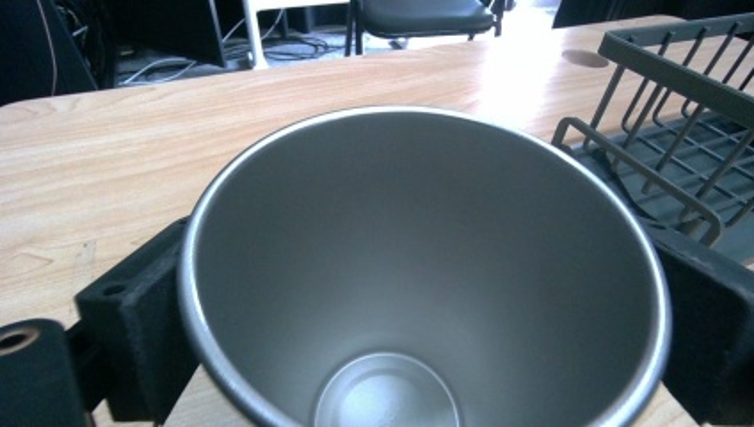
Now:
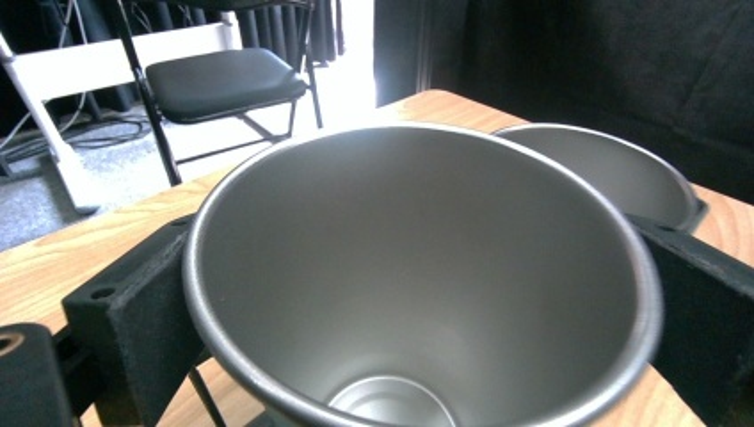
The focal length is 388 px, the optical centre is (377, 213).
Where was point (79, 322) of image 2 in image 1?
on the gripper
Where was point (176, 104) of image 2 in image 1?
[377, 18]
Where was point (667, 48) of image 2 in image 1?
out of view
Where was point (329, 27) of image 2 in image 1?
out of view
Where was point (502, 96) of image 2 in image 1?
hidden
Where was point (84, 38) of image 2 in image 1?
out of view
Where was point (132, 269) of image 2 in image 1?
on the gripper
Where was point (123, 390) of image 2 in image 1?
on the gripper
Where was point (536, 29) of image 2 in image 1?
out of view
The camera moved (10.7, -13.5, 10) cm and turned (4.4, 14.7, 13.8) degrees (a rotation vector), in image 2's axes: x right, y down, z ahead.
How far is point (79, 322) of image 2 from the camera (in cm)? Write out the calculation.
In image 1: it moves with the camera, so can't triangulate
Depth by eye: about 5.8 cm
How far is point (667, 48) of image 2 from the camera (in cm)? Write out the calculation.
In image 1: out of view, so can't triangulate
Depth by eye: about 98.9 cm
